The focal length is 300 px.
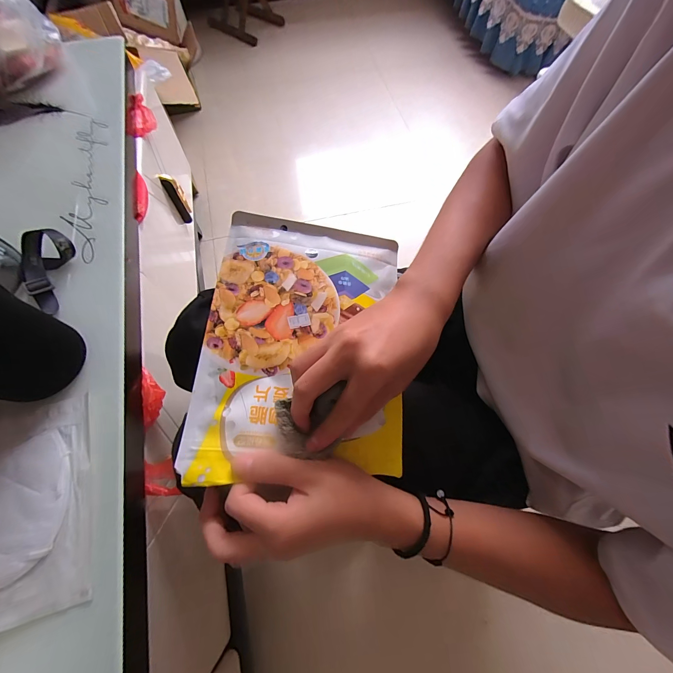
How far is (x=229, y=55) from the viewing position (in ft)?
4.140

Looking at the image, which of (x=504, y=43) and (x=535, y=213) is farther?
(x=504, y=43)

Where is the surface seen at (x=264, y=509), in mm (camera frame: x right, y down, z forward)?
(-51, 122, 213)

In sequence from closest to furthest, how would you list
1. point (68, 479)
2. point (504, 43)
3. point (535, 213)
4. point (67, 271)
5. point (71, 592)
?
1. point (535, 213)
2. point (71, 592)
3. point (68, 479)
4. point (67, 271)
5. point (504, 43)

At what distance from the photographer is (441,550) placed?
238 mm

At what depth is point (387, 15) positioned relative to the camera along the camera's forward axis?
4.937 feet

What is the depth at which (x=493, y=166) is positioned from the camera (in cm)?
29.6

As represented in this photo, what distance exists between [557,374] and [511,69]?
5.558 feet

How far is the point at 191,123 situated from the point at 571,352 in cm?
144.7

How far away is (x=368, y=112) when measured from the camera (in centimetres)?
135.2

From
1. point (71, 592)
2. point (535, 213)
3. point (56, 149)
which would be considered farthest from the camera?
point (56, 149)

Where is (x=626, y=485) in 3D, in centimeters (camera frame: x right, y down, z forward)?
(20.4, 10.5, 21.3)

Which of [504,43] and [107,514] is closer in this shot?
[107,514]

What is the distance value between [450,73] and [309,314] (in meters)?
1.649

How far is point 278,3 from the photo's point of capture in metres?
1.473

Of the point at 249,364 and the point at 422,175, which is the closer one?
the point at 249,364

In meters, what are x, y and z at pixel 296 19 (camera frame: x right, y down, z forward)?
(-0.198, -1.566, 1.494)

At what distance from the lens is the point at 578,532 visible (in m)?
0.285

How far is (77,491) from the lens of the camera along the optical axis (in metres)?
0.296

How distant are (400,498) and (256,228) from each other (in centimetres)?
28.6

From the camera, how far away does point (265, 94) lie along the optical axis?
4.243ft

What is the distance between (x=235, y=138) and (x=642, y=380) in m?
1.480

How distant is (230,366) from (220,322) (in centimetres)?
4.3
